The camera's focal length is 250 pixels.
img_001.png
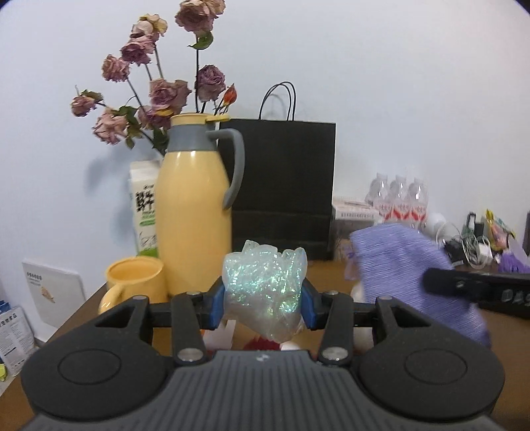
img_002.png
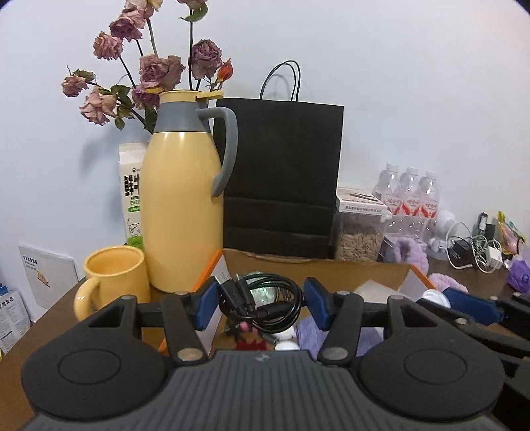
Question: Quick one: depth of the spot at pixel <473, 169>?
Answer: The camera depth at the spot at pixel <473, 169> is 0.536 meters.

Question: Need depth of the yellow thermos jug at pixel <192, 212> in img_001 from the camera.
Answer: Seen from the camera, the yellow thermos jug at pixel <192, 212> in img_001 lies at a depth of 0.370 meters.

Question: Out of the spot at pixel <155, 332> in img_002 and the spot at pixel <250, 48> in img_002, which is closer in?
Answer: In the comparison between the spot at pixel <155, 332> in img_002 and the spot at pixel <250, 48> in img_002, the closer to the camera is the spot at pixel <155, 332> in img_002.

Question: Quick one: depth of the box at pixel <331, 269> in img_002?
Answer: Seen from the camera, the box at pixel <331, 269> in img_002 lies at a depth of 0.376 meters.

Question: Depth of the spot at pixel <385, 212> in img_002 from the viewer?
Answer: Measured from the camera, the spot at pixel <385, 212> in img_002 is 0.430 meters away.

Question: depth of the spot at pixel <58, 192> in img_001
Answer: The depth of the spot at pixel <58, 192> in img_001 is 0.635 meters.

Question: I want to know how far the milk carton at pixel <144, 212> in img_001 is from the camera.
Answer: The camera is separated from the milk carton at pixel <144, 212> in img_001 by 0.467 meters.

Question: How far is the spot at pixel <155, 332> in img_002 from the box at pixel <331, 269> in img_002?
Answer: The actual distance between the spot at pixel <155, 332> in img_002 and the box at pixel <331, 269> in img_002 is close to 0.277 meters.

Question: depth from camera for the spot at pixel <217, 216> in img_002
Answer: The depth of the spot at pixel <217, 216> in img_002 is 0.375 meters.

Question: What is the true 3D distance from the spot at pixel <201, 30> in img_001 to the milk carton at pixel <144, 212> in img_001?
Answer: Measured point to point, the spot at pixel <201, 30> in img_001 and the milk carton at pixel <144, 212> in img_001 are 0.364 meters apart.

